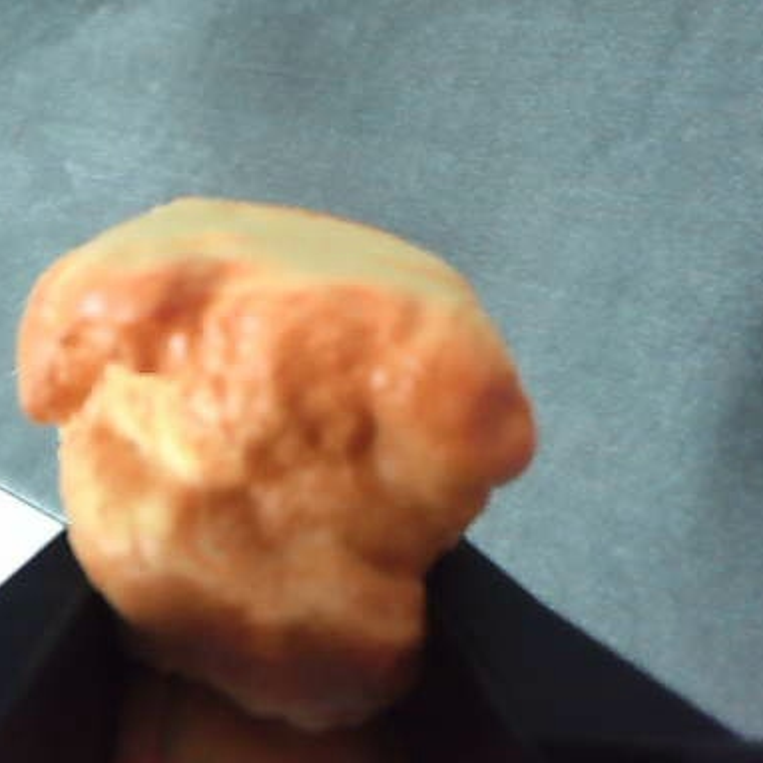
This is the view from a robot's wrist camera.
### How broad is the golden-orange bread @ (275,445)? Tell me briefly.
Something like 4.7 centimeters.

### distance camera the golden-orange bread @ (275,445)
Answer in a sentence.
I'd estimate 7.7 centimeters.

